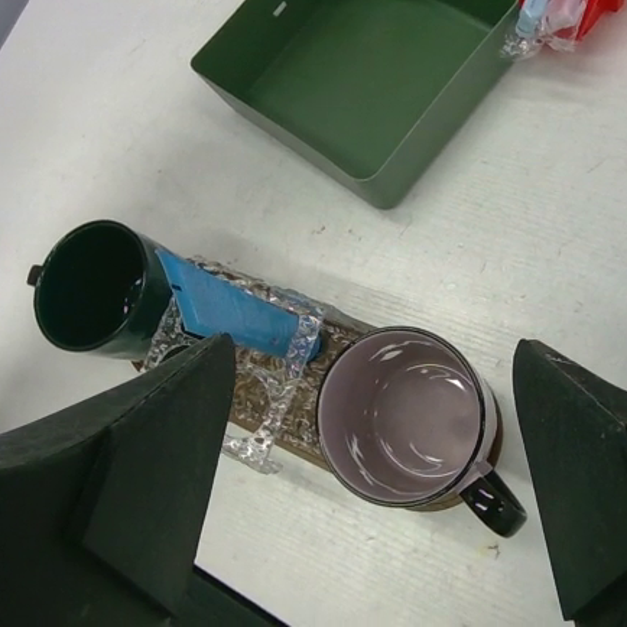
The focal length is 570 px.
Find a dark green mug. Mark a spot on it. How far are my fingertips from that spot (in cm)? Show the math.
Where the fingertips would meet: at (371, 350), depth: about 14.9 cm
Dark green mug: at (101, 298), depth: about 42.3 cm
Forward = object depth - fingertip depth = 42.3 - 14.9 = 27.4 cm
Right of the fingertips: about -20.7 cm
Down from the fingertips: about -0.4 cm
Distance = sqrt(forward^2 + right^2 + down^2) = sqrt(27.4^2 + (-20.7)^2 + (-0.4)^2) = 34.3 cm
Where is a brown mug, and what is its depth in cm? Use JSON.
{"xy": [406, 413], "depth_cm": 36.5}
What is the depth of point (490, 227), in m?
0.418
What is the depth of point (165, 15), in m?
0.579
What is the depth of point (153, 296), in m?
0.361
